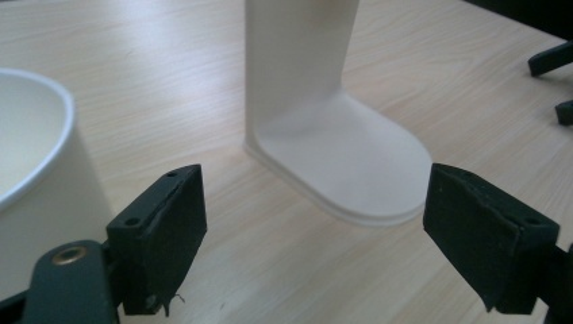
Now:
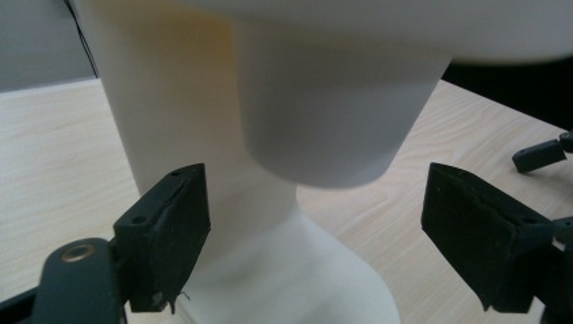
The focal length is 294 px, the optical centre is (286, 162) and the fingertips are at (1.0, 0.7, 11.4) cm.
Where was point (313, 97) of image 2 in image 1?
out of view
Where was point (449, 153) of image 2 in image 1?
[469, 60]
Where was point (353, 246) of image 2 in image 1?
[393, 118]
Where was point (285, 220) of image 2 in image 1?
[332, 96]
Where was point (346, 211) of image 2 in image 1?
[382, 97]
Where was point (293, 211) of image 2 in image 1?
[339, 91]
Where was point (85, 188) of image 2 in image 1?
[151, 74]
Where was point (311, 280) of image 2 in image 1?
[364, 148]
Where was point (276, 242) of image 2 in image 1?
[326, 113]
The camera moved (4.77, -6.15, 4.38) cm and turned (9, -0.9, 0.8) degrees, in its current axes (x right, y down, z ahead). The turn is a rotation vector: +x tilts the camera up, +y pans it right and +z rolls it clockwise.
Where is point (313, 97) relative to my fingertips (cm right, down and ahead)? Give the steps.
Match in image 1: out of view, so can't triangulate
Estimated depth ≈ 8.4 cm
Right of the camera = (x - centre x) · depth / focal length = (313 - 286) · 8.4 / 294 = 0.8 cm
Down from the camera = (y - centre y) · depth / focal length = (97 - 162) · 8.4 / 294 = -1.9 cm
From the fingertips = (right, down, depth) - fingertips = (0.8, -1.9, 8.4) - (1.0, 0.7, 11.4) = (-0.2, -2.6, -3.0) cm
Between the fingers? no
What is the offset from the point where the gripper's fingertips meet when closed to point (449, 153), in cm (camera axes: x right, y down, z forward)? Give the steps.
Match in image 1: (469, 60)
Lens distortion: small
With the camera's turn undone = (469, 60) rotated by (-9, 0.9, -0.8) degrees = (467, 106)
Shift in y = 106 - 153 = -47 px
Pixels from centre = 106 - 162 = -56 px
Depth = (focal length · move down - pixels from centre · move ahead) / shift = (294 · (-6.15) - (-56) · 4.38) / (-47) = (-1808.1 - (-245.28)) / (-47) = -1562.82 / (-47) = 33.3 cm
Right of the camera = (x - centre x) · depth / focal length = (449 - 286) · 33.3 / 294 = 18.5 cm
Down from the camera = (y - centre y) · depth / focal length = (153 - 162) · 33.3 / 294 = -1.0 cm
From the fingertips = (right, down, depth) - fingertips = (18.5, -1.0, 33.3) - (1.0, 0.7, 11.4) = (17.5, -1.7, 21.9) cm
Between the fingers? no
